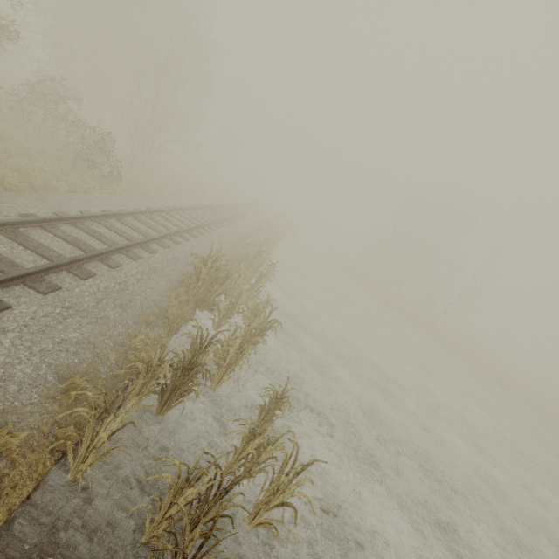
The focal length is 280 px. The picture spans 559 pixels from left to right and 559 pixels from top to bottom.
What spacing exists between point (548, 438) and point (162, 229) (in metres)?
29.8

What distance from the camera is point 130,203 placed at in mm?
12438

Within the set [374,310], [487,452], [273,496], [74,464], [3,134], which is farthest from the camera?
[374,310]

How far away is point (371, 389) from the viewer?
37.9 ft

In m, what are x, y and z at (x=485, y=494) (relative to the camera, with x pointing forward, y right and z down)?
(9.41, 6.92, 7.25)

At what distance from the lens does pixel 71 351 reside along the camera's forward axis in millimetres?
4582

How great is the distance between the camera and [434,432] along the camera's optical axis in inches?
448

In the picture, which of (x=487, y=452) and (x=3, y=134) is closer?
(x=3, y=134)

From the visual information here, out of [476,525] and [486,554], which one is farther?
[476,525]

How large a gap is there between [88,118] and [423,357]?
1282 inches

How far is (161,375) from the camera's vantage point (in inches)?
181

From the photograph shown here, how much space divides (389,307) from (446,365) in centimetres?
1013

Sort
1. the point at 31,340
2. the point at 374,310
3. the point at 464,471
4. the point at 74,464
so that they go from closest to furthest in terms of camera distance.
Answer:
the point at 74,464, the point at 31,340, the point at 464,471, the point at 374,310

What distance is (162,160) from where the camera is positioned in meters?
29.9

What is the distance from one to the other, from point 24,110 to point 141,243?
39.0 ft

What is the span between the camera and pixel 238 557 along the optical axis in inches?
159

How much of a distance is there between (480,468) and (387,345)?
8625mm

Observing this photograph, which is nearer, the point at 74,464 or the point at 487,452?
the point at 74,464

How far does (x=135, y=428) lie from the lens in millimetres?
4762

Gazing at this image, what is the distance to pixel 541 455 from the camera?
16641 mm

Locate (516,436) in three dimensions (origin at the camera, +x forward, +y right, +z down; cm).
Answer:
(1725, 1464, 968)
